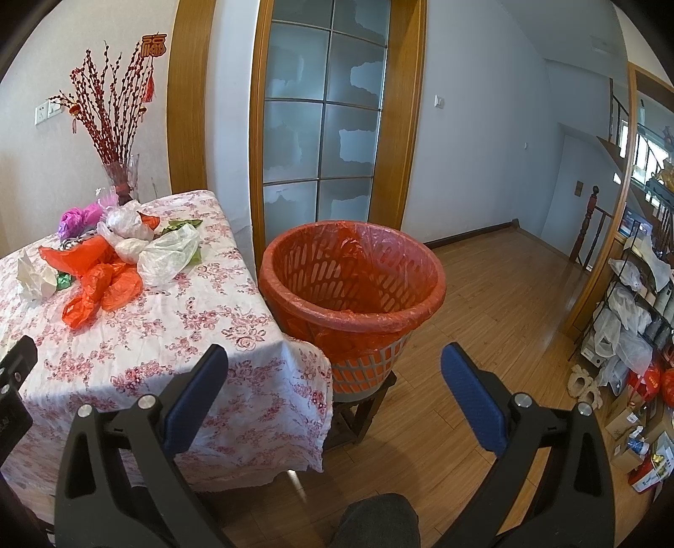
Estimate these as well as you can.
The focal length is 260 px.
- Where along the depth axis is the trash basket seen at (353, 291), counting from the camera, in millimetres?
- 571 mm
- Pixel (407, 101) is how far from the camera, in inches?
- 52.6 in
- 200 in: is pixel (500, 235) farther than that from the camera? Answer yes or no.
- no
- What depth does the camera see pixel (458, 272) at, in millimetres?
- 1906 mm
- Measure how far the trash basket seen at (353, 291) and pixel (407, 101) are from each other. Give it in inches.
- 56.6 in
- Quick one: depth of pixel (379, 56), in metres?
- 1.295 m
